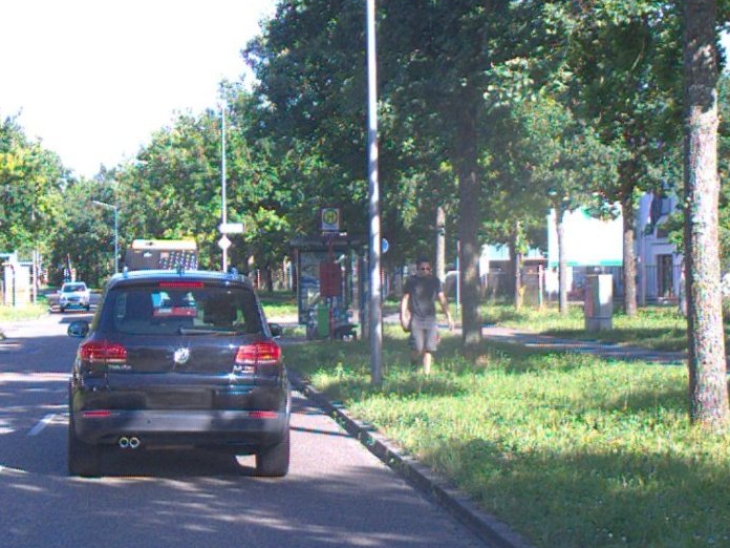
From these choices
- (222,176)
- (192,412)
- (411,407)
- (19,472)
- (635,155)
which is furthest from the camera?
(222,176)

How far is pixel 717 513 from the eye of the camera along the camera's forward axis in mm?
10419

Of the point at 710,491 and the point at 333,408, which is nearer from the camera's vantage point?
the point at 710,491

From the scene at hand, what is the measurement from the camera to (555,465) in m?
12.3

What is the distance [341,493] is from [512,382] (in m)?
9.98

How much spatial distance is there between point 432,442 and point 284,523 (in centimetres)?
389

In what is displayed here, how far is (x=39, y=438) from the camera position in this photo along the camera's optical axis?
17.2 m

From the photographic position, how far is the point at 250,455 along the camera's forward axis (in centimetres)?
1356

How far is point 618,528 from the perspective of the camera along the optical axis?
9.86 m

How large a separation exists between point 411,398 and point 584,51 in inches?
252

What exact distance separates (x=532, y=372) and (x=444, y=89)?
417 centimetres

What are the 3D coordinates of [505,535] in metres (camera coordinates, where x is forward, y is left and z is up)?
(10.47, -0.85, -1.53)

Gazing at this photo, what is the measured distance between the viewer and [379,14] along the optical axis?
78.5 feet

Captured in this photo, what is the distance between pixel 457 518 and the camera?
38.0ft

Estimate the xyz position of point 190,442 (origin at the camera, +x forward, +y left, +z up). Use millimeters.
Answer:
(13037, 1353, -1239)

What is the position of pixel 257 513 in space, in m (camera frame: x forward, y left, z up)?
(11.73, 0.75, -1.59)

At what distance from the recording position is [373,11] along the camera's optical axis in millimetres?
26566

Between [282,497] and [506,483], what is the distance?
1835 mm

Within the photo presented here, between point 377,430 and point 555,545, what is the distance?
793 cm

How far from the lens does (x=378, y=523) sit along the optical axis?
11317 mm

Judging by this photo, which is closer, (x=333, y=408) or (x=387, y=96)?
(x=333, y=408)

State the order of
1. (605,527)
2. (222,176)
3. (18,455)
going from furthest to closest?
1. (222,176)
2. (18,455)
3. (605,527)

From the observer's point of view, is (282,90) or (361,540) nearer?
(361,540)
